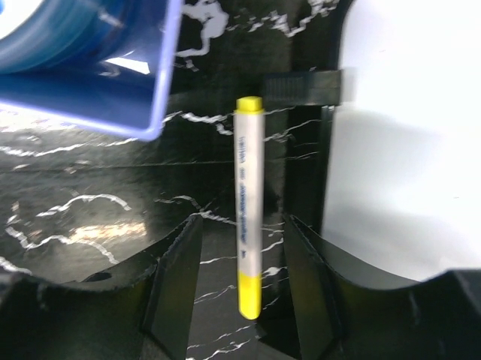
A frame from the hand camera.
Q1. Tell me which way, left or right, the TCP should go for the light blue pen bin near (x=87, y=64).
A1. That's left.

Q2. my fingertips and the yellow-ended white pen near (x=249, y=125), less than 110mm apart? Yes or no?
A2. Yes

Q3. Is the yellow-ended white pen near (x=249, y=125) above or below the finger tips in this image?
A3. The yellow-ended white pen near (x=249, y=125) appears above the finger tips in the image.

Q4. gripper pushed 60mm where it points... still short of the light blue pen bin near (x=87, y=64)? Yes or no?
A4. No

